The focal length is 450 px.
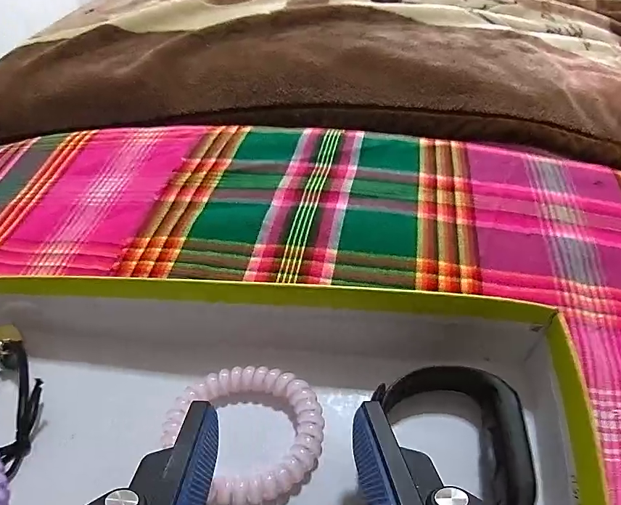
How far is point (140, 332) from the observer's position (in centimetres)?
16.5

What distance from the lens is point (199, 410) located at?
0.356 ft

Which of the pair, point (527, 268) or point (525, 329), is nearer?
point (525, 329)

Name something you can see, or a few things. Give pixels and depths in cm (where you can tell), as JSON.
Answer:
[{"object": "brown fleece blanket", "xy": [358, 56], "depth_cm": 57.4}, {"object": "black band", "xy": [503, 434]}]

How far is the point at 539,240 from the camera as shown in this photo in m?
0.21

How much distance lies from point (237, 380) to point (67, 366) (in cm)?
7.8

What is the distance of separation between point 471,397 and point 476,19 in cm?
80.3

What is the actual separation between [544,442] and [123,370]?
6.37 inches

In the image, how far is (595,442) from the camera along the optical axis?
10.3 cm

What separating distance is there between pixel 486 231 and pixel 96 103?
574 millimetres

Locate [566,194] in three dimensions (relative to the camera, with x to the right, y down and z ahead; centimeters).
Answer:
(15.7, -3.9, 24.0)

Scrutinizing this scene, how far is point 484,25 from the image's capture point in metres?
0.70

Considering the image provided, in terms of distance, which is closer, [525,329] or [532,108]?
[525,329]

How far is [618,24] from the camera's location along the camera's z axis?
31.58 inches

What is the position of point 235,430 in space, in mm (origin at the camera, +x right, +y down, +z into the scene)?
(-26, 61, 144)

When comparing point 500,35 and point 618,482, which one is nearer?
point 618,482

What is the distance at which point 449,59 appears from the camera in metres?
0.57

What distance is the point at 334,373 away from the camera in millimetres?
157
